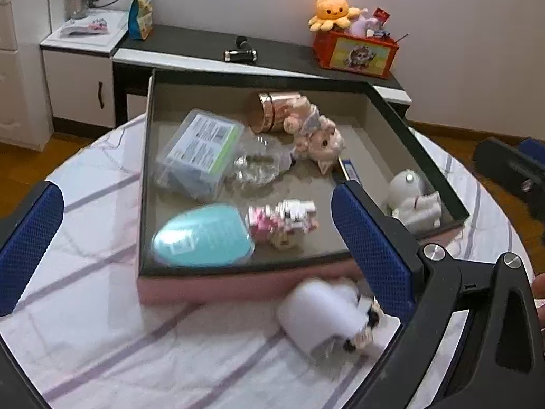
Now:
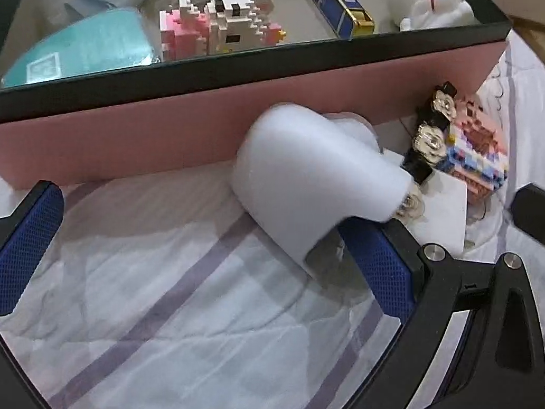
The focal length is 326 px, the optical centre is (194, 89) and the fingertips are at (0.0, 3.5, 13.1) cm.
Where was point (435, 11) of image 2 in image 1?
[416, 209]
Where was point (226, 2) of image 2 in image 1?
[291, 213]
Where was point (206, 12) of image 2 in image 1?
[278, 216]
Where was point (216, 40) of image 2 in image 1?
[281, 233]
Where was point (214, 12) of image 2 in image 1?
[283, 217]
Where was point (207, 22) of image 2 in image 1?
[277, 223]
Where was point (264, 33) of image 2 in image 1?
[308, 229]
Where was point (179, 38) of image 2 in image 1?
[260, 230]
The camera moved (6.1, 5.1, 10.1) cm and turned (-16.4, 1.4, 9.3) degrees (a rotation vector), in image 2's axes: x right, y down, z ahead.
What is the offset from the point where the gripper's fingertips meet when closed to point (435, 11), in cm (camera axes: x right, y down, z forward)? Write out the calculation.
Same point in image 1: (416, 209)
Lens distortion: too large to triangulate
Depth by eye ≈ 14.4 cm
Right of the camera ≈ 13.7 cm
Down from the camera ≈ -4.4 cm
Offset = (right, down, depth) − fingertips = (13.7, -4.4, 14.4) − (0.0, 3.5, 13.1) = (13.7, -7.9, 1.3) cm
Between the fingers? no
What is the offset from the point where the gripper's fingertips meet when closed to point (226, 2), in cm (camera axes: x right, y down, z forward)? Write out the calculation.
Same point in image 1: (291, 213)
Lens distortion: too large to triangulate
Depth by eye ≈ 13.7 cm
Right of the camera = (x − centre x) × depth ÷ focal length = (226 − 194) × 13.7 ÷ 326 = 1.3 cm
Down from the camera = (y − centre y) × depth ÷ focal length = (2 − 89) × 13.7 ÷ 326 = -3.7 cm
Offset = (right, down, depth) − fingertips = (1.3, -3.7, 13.7) − (0.0, 3.5, 13.1) = (1.3, -7.2, 0.6) cm
Between the fingers? no
